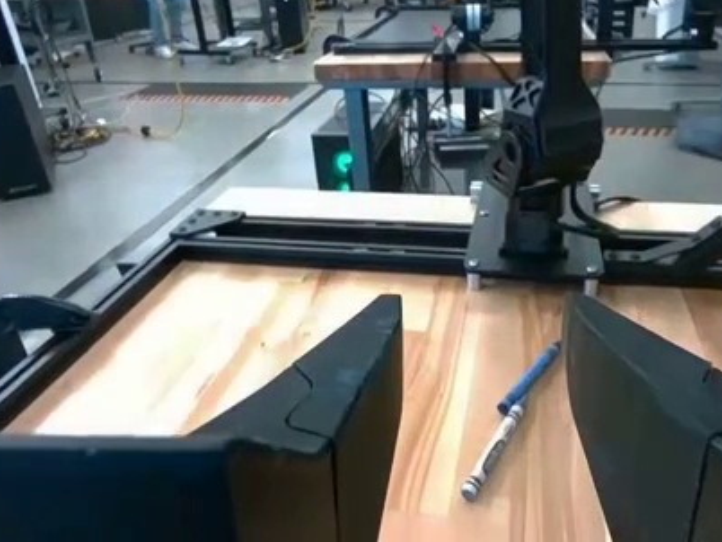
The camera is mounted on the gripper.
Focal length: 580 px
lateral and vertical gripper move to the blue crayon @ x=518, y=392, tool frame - Right 4.7 centimeters, then down 19.7 centimeters.
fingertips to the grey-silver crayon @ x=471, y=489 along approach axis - 17.2 centimeters.
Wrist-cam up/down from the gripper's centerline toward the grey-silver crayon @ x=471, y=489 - Down.
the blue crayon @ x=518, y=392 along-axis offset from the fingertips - 25.1 centimeters.
